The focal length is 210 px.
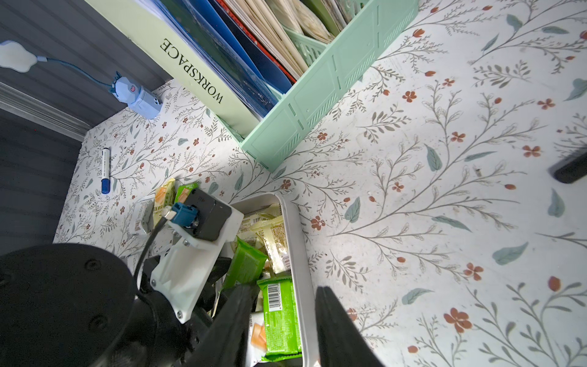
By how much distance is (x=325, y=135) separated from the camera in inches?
12.88

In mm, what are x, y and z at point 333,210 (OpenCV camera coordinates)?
(68, 39, 284)

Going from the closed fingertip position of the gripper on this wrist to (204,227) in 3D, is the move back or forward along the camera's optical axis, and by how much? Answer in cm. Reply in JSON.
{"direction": "forward", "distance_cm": 8.6}

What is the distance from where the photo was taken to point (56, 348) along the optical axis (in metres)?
0.10

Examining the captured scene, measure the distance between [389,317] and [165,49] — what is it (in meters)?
0.37

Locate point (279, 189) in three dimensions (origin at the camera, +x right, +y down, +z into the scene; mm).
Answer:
(-7, 14, 331)

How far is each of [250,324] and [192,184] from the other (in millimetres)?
259

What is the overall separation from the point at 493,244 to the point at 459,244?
27 mm

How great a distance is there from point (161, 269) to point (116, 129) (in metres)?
0.65

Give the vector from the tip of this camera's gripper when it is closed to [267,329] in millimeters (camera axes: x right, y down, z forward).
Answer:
(-18, 99, 124)

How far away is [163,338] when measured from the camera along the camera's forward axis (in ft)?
0.56

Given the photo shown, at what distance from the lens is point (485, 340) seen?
0.19 m

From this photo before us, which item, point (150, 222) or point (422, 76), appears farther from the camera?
point (150, 222)

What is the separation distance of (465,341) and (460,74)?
290 millimetres

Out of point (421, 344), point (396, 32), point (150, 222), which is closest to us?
point (421, 344)

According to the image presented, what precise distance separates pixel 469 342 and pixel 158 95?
2.535 ft

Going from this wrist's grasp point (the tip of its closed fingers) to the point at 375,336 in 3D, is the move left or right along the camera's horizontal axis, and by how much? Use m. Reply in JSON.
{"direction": "right", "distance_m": 0.098}

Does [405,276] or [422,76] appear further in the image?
[422,76]

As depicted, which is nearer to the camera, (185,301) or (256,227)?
(185,301)

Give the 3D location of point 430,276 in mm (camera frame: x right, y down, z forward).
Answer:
(156, 96, 219)

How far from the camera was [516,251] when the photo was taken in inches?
7.80

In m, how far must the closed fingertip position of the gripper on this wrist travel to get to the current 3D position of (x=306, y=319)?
0.16

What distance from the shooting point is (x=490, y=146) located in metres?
0.23

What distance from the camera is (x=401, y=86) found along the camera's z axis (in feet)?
0.99

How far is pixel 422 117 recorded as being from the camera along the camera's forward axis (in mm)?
275

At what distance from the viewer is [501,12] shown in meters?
0.28

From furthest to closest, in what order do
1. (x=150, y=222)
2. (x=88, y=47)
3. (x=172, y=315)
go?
(x=88, y=47) → (x=150, y=222) → (x=172, y=315)
